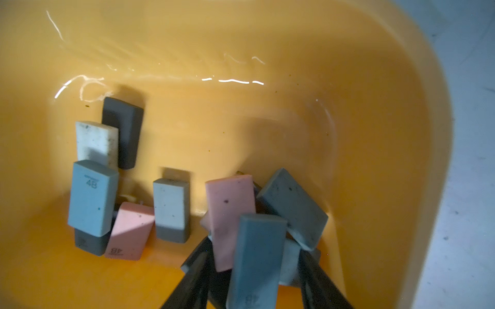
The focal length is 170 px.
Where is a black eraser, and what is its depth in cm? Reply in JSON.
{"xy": [122, 115], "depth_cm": 12.1}
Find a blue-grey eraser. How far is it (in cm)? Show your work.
Pixel: (253, 288)
Edges: (234, 259), (280, 266)
Size in the image = sqrt((280 - 234)^2 + (266 - 259)^2) = 47 px
Real size: about 2.3 cm
Distance = focal length * real size / size in the image = 170 * 2.3 / 47 = 8.3 cm
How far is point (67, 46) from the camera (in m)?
0.107
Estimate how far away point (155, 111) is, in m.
0.130
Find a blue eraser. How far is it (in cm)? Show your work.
Pixel: (95, 179)
Edges: (89, 234), (96, 162)
Size in the image = sqrt((96 - 89)^2 + (234 - 162)^2) = 72 px
Real size: about 5.0 cm
Distance = focal length * real size / size in the image = 170 * 5.0 / 72 = 11.8 cm
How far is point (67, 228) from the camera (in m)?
0.150
